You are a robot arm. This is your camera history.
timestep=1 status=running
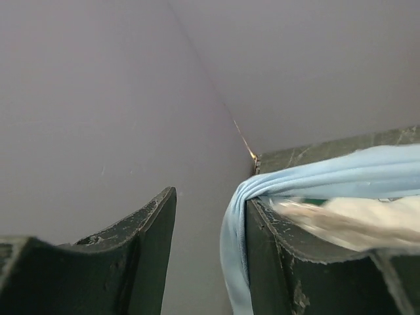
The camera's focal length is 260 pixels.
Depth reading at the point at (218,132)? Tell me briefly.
The camera is 0.717 meters from the point at (218,132).

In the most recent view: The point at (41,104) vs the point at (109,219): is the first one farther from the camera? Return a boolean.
false

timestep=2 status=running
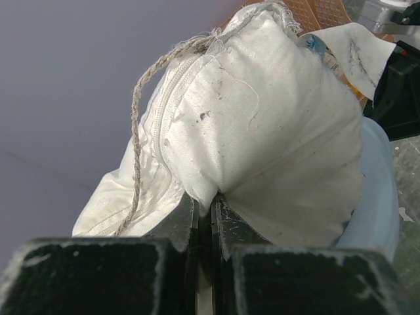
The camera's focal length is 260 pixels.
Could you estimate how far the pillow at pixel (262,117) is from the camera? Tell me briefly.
Its depth is about 0.124 meters.

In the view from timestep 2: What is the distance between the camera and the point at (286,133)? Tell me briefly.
0.130 meters or so.

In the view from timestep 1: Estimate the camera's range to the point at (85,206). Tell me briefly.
Depth: 0.334 meters.

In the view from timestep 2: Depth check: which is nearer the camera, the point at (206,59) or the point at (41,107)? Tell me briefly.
Closer: the point at (206,59)

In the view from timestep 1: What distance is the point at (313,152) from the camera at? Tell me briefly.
Looks like 0.802 meters.

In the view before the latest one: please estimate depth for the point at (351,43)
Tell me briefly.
It's roughly 0.593 meters from the lens.

